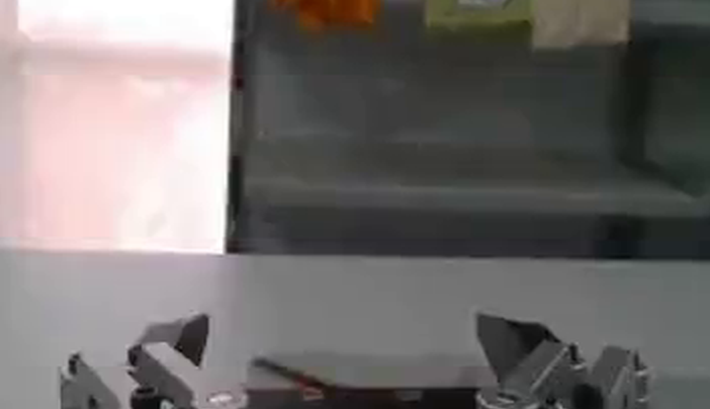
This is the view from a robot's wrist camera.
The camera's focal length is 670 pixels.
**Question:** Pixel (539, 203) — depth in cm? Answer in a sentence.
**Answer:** Relative to the camera, pixel (539, 203) sits at a depth of 126.2 centimetres.

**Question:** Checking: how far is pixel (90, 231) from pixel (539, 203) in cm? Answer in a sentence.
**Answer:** Pixel (90, 231) and pixel (539, 203) are 115.3 centimetres apart.

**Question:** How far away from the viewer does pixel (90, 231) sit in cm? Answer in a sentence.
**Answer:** The camera sees pixel (90, 231) at a depth of 174.2 centimetres.

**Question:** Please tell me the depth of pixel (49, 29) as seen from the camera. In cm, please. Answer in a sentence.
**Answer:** From the lens, pixel (49, 29) is about 160.5 centimetres away.

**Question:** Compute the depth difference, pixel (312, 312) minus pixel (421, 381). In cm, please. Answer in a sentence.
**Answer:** Behind pixel (421, 381), at a greater camera distance, sits pixel (312, 312), by 8.9 centimetres.

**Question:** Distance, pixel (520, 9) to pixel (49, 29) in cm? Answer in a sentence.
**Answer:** Pixel (520, 9) and pixel (49, 29) sit about 115.0 centimetres from each other.

